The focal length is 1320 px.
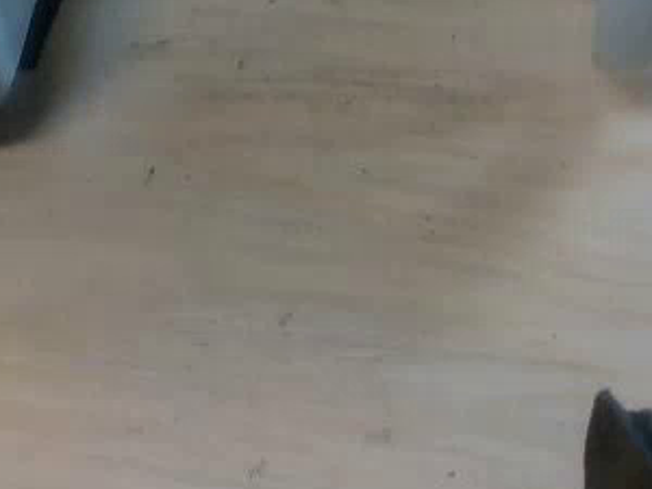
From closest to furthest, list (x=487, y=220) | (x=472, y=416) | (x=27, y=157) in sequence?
(x=472, y=416)
(x=487, y=220)
(x=27, y=157)

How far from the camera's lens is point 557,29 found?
1.154 feet

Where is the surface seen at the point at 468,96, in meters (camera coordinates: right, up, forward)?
(0.037, 0.038, 0.345)

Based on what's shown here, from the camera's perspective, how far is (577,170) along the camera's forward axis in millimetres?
329

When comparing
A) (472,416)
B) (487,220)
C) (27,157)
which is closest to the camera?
(472,416)

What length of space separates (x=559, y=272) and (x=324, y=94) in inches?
3.19

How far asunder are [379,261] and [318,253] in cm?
1.5

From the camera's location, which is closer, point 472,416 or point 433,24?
point 472,416

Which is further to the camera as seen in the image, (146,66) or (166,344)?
(146,66)

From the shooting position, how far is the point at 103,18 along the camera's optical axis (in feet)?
1.24

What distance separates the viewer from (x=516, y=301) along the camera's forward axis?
312mm

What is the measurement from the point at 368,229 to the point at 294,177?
0.03 m

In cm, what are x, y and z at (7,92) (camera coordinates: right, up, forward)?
(-8.4, 4.0, 34.6)

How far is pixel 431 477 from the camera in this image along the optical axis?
0.959 feet

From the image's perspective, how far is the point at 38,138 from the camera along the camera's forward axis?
357mm

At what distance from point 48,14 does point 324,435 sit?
15.8 cm

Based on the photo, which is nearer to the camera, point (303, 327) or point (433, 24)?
point (303, 327)

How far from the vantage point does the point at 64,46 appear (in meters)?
0.37

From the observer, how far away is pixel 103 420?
1.019 ft

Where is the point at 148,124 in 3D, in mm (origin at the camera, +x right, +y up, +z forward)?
(-48, 32, 355)

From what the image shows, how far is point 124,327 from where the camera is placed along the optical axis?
1.059 ft

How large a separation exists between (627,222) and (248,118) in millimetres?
101

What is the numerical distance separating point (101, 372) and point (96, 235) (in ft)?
0.13
